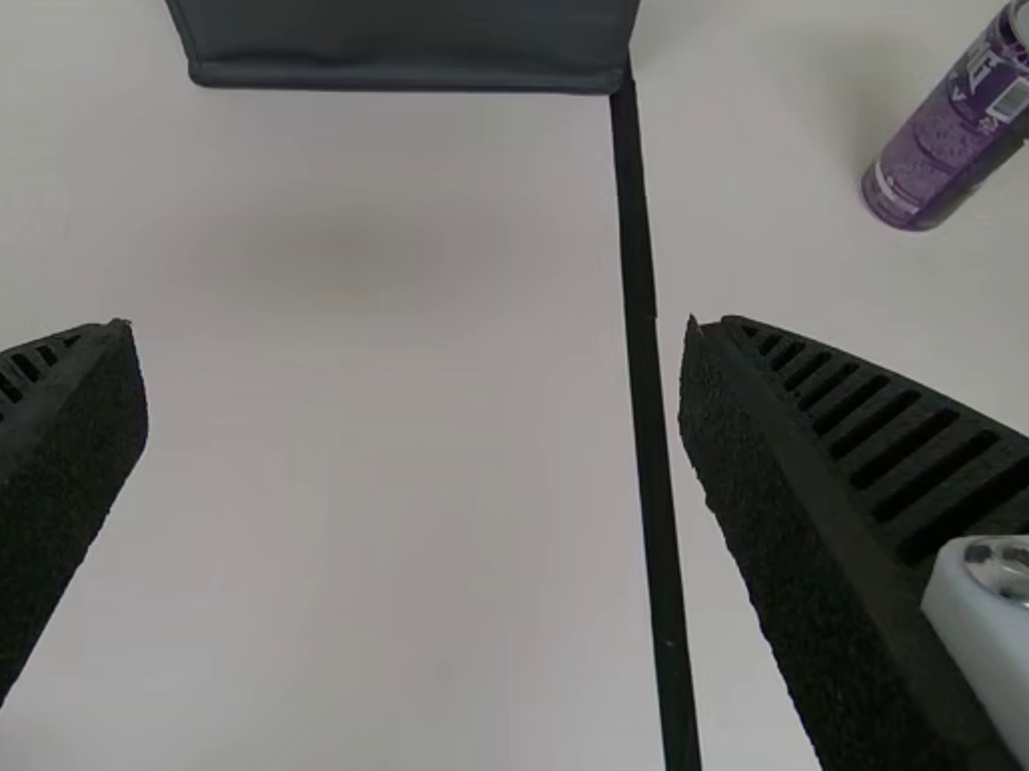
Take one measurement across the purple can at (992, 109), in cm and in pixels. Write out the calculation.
Actual size ≈ 5.4 cm
Endpoints: (951, 68), (1026, 143)
Apparent size = sqrt((1026 - 951)^2 + (143 - 68)^2) = 106 px
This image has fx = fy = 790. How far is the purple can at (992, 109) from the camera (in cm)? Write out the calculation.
Depth = focal length * actual size / apparent size = 790 * 5.4 / 106 = 40.2 cm
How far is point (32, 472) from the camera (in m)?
0.082
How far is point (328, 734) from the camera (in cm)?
37.5
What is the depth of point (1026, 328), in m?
0.472
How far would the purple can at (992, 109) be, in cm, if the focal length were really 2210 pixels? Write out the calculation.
Depth = focal length * actual size / apparent size = 2210 * 5.4 / 106 = 112.6 cm
